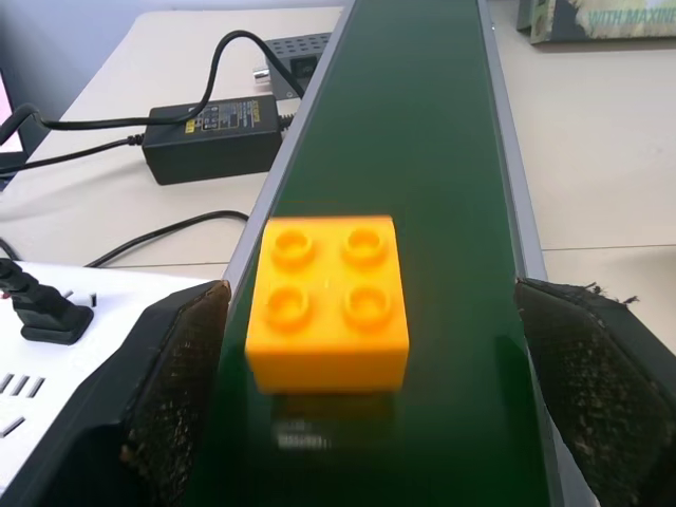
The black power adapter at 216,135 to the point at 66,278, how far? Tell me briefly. 0.124 m or so.
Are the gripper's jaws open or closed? Open
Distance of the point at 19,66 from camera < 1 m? yes
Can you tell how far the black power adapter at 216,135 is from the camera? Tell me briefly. Its depth is about 0.266 m.
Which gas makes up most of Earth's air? Nitrogen
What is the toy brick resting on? The toy brick is on a dark green strip with grey edges.
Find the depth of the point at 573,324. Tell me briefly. Around 0.075 m.
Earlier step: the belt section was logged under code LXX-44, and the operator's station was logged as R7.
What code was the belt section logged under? The belt section was logged under code LXX-44.
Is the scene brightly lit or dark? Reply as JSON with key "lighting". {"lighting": "bright"}
